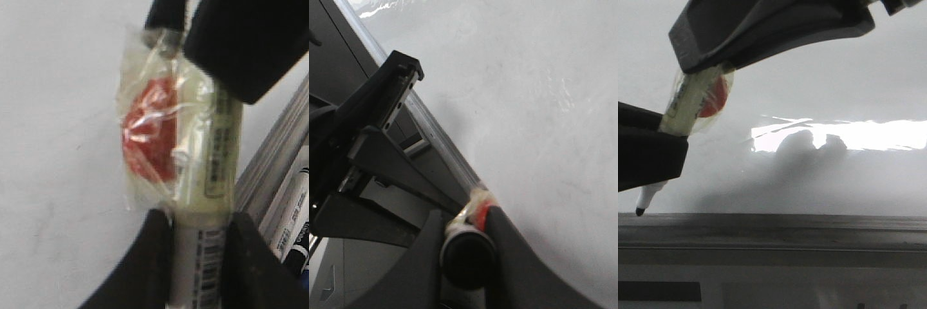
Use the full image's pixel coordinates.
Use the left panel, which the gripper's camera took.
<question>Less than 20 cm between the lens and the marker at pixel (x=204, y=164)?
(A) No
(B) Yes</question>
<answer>B</answer>
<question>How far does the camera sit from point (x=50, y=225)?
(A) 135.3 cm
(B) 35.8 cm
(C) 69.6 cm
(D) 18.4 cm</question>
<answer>D</answer>
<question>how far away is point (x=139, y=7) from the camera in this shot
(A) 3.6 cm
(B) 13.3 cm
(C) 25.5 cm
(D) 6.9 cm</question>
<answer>C</answer>
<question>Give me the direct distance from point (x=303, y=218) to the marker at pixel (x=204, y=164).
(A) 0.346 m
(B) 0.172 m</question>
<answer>A</answer>
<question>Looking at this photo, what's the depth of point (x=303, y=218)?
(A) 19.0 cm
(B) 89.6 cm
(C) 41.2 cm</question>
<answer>C</answer>
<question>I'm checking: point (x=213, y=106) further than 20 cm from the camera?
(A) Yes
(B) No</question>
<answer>B</answer>
